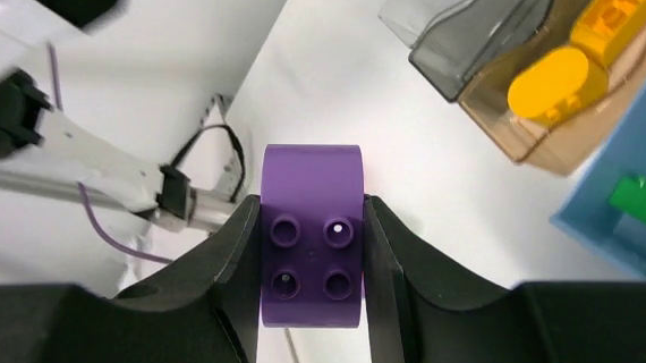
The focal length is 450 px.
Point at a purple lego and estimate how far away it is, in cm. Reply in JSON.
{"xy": [312, 185], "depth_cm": 13.7}
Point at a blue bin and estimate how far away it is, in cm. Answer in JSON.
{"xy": [639, 149], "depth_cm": 26.6}
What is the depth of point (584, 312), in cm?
3.3
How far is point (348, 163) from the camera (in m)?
0.140
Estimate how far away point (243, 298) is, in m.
0.092
